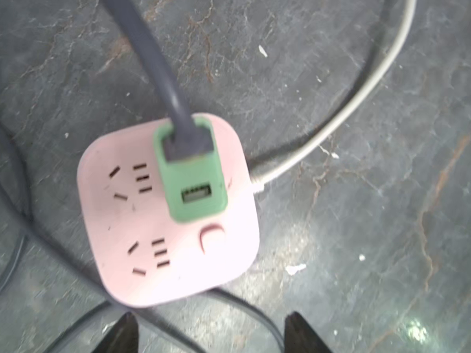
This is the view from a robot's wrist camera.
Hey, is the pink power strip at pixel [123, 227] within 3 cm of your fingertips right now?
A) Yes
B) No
B
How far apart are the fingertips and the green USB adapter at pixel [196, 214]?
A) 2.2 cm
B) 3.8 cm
B
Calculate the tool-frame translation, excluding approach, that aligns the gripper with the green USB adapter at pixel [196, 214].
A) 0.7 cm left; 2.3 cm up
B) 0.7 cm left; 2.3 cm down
A
